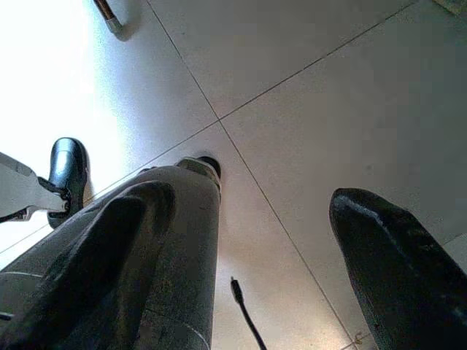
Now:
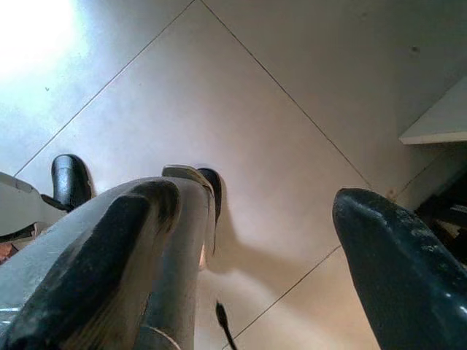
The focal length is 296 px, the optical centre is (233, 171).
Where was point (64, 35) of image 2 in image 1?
[82, 130]
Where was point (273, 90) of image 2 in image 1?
[272, 225]
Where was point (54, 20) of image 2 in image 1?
[75, 114]
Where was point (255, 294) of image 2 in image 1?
out of view
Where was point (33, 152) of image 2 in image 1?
[27, 236]
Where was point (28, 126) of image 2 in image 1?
hidden
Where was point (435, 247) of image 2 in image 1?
on the gripper
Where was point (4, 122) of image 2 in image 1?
hidden
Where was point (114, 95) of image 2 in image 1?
hidden
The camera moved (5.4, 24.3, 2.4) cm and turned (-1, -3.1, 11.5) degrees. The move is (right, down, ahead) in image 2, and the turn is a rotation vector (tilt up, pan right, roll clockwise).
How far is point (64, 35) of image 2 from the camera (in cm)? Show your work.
In image 1: (82, 130)
Lens distortion: small
With the camera's turn undone = (82, 130) rotated by (1, 3.1, -11.5) degrees = (96, 155)
Disparity in y = 155 − 35 = 120 px
Pixels from centre = 155 − 171 = -16 px
Depth = (focal length × move down − pixels from centre × move ahead) ÷ disparity = (296 × 24.3 − (-16) × 2.4) ÷ 120 = (7192.8 − (-38.4)) ÷ 120 = 7231.2 ÷ 120 = 60.3 cm
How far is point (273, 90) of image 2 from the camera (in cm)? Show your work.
In image 1: (272, 225)
Lens distortion: small
With the camera's turn undone = (272, 225) rotated by (1, 3.1, -11.5) degrees = (298, 210)
Disparity in y = 210 − 90 = 120 px
Pixels from centre = 210 − 171 = 39 px
Depth = (focal length × move down − pixels from centre × move ahead) ÷ disparity = (296 × 24.3 − 39 × 2.4) ÷ 120 = (7192.8 − 93.6) ÷ 120 = 7099.2 ÷ 120 = 59.2 cm
